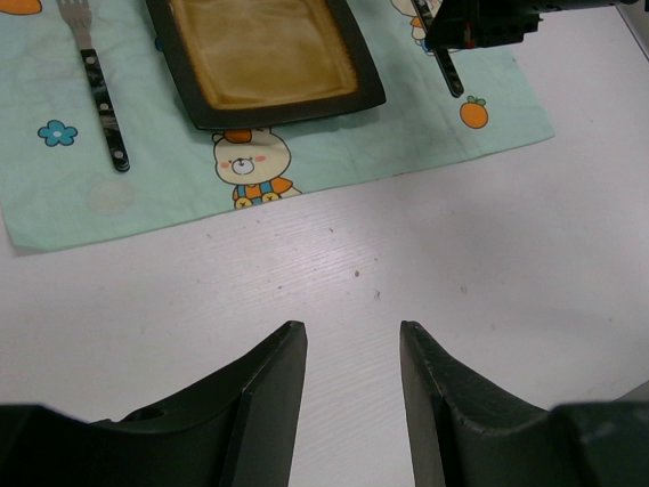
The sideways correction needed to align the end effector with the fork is 24.6 cm to the left.
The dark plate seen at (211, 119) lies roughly 31.1 cm from the fingertips.
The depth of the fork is 39.1 cm.
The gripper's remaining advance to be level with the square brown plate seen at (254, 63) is 35.6 cm.
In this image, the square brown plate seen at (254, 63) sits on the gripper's left.
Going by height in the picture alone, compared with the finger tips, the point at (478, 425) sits lower.
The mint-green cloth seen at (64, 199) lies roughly 31.3 cm from the fingertips.
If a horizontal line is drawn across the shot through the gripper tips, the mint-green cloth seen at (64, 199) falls above it.
